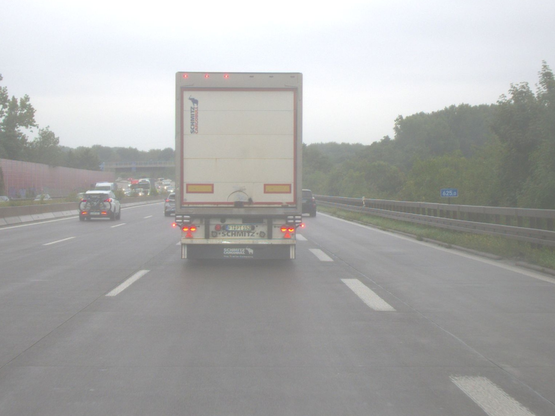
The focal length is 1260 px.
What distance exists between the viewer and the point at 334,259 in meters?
28.2

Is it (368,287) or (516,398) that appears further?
(368,287)

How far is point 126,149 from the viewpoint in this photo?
2433cm

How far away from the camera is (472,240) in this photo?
35149mm

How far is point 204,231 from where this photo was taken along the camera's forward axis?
2471cm

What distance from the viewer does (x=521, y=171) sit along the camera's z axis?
5095 centimetres

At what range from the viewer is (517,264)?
26.6m

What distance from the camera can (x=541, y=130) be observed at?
160ft

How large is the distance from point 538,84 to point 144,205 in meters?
29.8

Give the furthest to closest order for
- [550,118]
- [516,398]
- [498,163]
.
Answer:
[498,163] → [550,118] → [516,398]

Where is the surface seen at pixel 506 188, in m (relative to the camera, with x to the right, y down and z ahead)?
(9.54, -0.81, 52.70)

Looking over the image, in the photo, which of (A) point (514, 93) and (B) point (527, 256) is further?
(A) point (514, 93)

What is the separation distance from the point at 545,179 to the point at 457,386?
35.8 m

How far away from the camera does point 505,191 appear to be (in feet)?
171

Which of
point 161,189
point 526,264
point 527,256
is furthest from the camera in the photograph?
point 527,256

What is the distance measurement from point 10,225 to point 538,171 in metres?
21.1

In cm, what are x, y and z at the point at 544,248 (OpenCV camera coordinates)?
(617, 93, 2921)

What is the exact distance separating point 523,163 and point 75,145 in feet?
100

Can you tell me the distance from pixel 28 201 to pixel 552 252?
39372mm

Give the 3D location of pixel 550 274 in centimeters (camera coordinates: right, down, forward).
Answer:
(514, 123, 2380)

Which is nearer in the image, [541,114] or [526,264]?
[526,264]

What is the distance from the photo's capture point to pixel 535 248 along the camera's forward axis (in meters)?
29.4

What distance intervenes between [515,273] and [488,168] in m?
38.5
